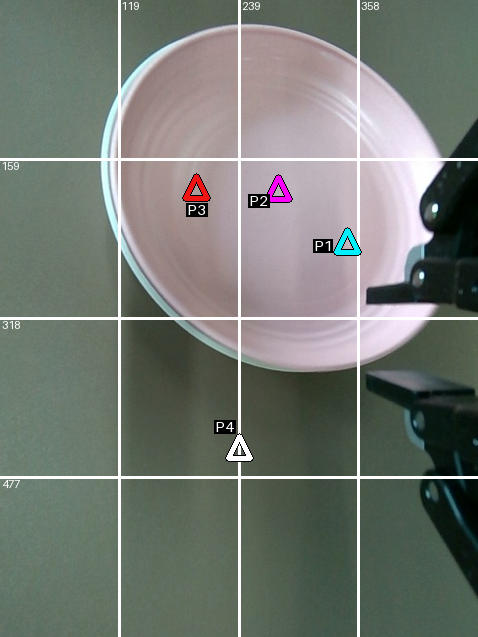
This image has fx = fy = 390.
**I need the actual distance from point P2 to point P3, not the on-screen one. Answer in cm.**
about 5.0 centimeters

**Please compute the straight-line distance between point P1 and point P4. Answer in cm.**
about 13.9 centimeters

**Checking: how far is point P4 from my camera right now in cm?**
about 20.0 centimeters

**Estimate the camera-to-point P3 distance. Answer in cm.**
about 21.3 centimeters

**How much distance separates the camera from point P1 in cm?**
about 24.0 centimeters

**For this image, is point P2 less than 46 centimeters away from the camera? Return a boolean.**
true

